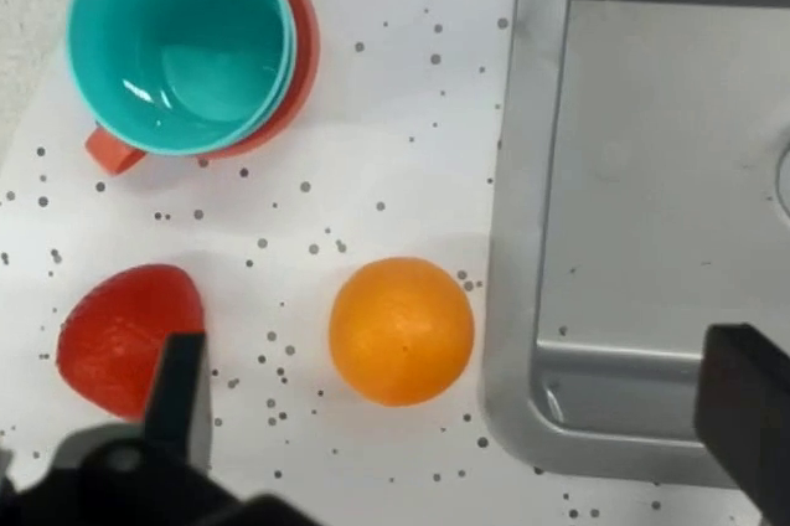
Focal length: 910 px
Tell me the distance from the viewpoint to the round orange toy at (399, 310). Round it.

25 centimeters.

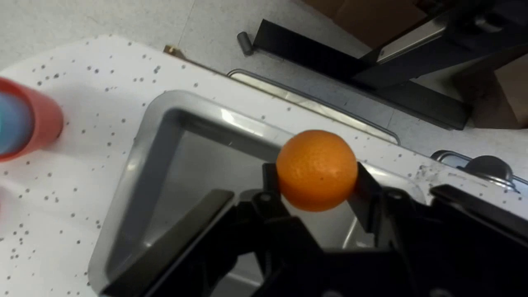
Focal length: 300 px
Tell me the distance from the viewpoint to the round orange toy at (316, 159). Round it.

15 centimeters.

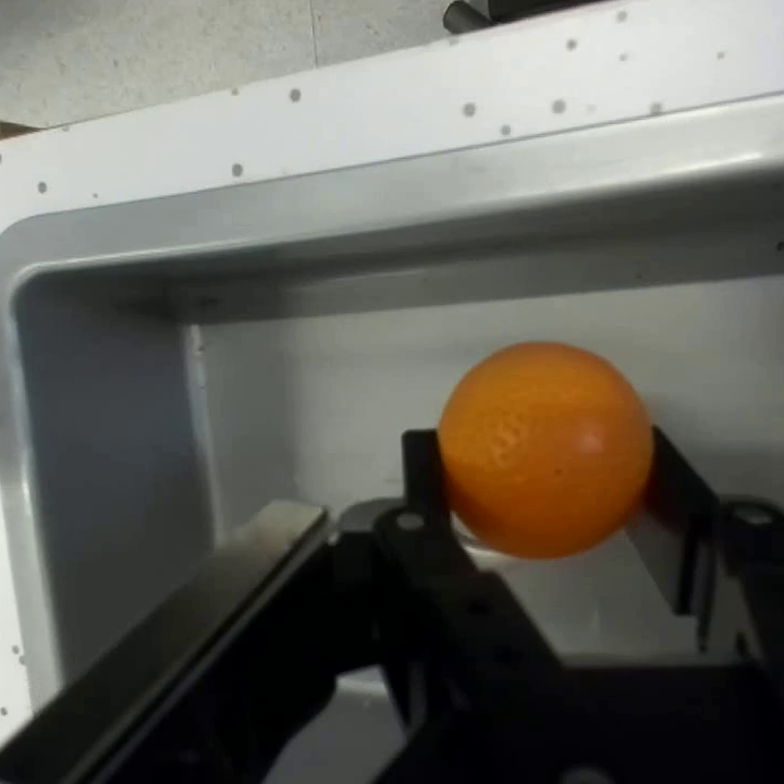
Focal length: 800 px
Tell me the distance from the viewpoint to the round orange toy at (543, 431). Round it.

15 centimeters.

